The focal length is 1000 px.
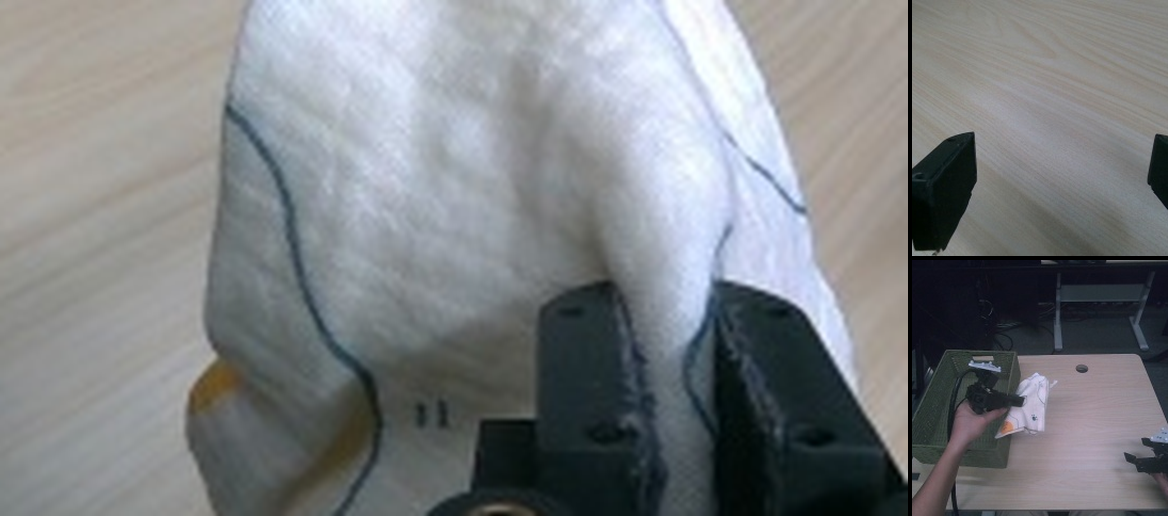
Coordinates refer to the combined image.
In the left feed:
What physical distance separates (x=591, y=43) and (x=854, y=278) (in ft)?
1.049

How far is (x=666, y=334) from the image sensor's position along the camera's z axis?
0.100 meters

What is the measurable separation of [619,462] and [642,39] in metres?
0.051

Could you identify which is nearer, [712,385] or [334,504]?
[712,385]

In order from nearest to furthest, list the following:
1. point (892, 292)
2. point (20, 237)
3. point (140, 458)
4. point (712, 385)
point (712, 385) → point (140, 458) → point (20, 237) → point (892, 292)

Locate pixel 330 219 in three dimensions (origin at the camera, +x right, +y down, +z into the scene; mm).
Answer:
(-14, -5, 124)

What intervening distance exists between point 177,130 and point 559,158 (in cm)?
26.1

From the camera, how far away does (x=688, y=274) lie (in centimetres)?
10.1

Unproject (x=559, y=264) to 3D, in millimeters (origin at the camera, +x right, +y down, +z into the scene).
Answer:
(13, 1, 116)

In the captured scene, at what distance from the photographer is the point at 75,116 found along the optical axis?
1.124 feet

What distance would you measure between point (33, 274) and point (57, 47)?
3.45 inches

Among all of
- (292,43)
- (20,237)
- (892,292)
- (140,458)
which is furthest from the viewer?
(892,292)

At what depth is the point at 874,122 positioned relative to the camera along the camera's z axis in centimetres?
44.4

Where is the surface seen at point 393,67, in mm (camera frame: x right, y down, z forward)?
(-7, -23, 121)

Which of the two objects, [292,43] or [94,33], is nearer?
[292,43]

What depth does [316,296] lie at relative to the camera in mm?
127

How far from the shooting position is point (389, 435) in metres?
0.132

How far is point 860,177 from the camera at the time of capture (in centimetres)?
42.2

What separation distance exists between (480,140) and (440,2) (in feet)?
0.058

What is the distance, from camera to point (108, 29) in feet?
1.194

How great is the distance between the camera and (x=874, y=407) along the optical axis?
0.357 metres

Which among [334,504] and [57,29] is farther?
[57,29]

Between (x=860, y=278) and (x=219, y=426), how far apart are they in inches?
12.36
